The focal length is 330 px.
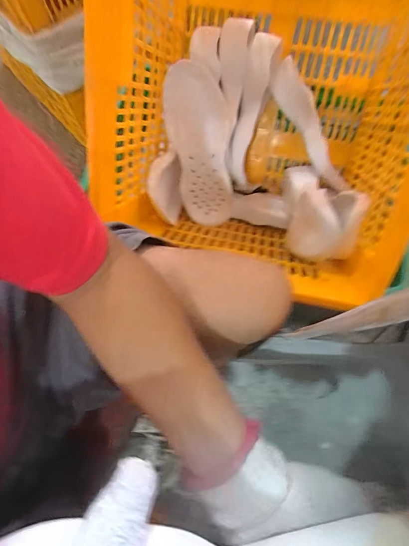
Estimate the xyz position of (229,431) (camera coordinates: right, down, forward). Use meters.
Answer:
(0.020, 0.125, 0.260)

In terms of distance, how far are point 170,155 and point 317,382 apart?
0.527 m

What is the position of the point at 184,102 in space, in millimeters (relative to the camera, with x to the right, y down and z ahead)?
(-40, -346, 666)

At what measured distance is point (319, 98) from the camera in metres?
0.816

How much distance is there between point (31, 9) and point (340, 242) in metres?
0.903

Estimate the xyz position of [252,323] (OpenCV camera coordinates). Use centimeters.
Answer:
(4.9, 5.2, 33.5)

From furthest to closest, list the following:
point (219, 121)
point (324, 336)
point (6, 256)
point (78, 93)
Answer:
point (78, 93), point (219, 121), point (324, 336), point (6, 256)

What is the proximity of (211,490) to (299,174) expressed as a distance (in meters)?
0.654

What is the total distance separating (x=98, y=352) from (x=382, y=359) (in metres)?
0.313

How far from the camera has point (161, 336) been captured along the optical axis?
0.281 meters

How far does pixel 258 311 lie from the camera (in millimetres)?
332

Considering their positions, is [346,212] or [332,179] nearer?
[346,212]

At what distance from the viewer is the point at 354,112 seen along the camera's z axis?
79.9cm

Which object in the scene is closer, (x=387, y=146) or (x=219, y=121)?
(x=387, y=146)

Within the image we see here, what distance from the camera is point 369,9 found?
68.7 centimetres

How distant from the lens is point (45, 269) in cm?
23.9

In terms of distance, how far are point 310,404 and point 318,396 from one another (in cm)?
1.8

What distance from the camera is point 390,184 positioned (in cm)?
53.3

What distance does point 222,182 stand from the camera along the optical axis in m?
0.704

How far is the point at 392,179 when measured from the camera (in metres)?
0.526

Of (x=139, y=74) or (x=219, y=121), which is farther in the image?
(x=219, y=121)

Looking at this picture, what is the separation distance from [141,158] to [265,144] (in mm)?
331

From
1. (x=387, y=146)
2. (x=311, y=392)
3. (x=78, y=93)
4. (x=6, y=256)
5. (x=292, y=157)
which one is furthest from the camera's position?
(x=78, y=93)
